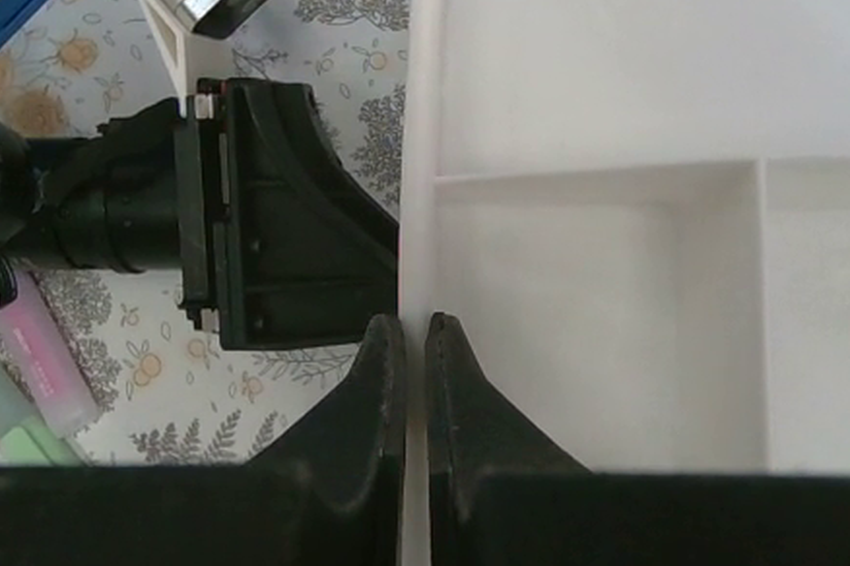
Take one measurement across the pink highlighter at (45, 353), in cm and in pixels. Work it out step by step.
Actual span ≈ 2.3 cm
Edge pixels: (20, 367), (64, 344)
Apparent span = √((64 − 20)² + (367 − 344)²) = 50 px
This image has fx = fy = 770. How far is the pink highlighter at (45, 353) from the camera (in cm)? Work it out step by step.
Depth = focal length × actual span / apparent span = 770 × 2.3 / 50 = 35.4 cm
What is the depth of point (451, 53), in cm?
17.8
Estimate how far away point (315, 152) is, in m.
0.273
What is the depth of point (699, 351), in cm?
18.2
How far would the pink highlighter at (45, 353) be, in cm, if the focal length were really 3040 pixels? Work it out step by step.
Depth = focal length × actual span / apparent span = 3040 × 2.3 / 50 = 139.8 cm
